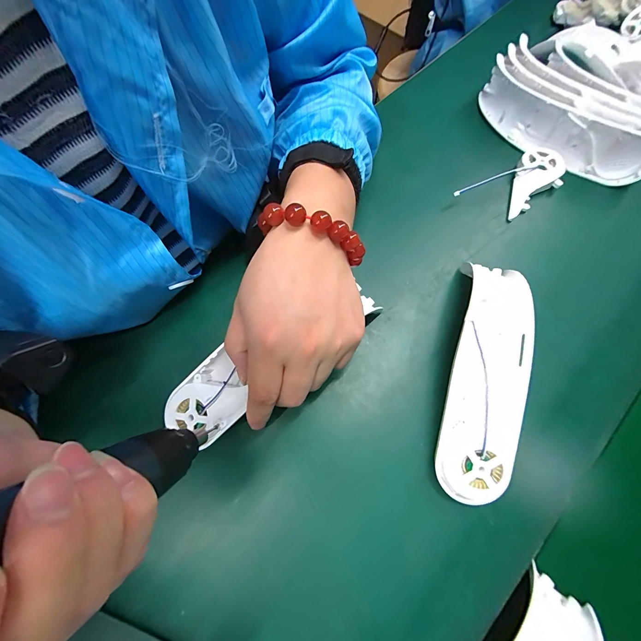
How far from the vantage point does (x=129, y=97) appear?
0.514ft

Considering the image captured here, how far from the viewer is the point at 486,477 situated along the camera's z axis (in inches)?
8.55

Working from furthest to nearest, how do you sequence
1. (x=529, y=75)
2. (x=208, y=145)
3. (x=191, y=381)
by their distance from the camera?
(x=529, y=75)
(x=191, y=381)
(x=208, y=145)

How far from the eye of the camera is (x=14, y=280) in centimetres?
19.8

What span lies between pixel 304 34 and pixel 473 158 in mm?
228

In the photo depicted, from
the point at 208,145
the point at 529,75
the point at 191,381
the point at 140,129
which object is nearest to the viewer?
the point at 140,129

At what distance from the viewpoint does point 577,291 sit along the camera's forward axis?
315mm

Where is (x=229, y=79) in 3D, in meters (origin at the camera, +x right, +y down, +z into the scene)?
(-0.054, -0.143, 0.184)

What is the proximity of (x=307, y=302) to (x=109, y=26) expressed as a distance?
0.516 ft

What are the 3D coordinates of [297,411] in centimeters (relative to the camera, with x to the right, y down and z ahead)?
(-1.9, 7.7, 26.3)

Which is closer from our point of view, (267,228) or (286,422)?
(267,228)

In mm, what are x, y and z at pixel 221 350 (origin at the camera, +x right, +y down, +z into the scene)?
(-77, 24, 242)

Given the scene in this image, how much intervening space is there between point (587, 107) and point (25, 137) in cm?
47.4

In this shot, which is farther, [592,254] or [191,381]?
[592,254]

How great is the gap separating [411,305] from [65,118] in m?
0.273

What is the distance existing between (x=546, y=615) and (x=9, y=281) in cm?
41.3

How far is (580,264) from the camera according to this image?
0.323m

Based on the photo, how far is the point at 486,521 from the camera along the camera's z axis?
230 mm

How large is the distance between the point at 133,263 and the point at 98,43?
0.386 feet

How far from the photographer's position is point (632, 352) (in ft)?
0.947

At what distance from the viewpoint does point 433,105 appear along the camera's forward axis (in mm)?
383

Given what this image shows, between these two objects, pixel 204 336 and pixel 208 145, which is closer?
pixel 208 145

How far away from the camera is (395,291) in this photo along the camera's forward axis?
30.0cm
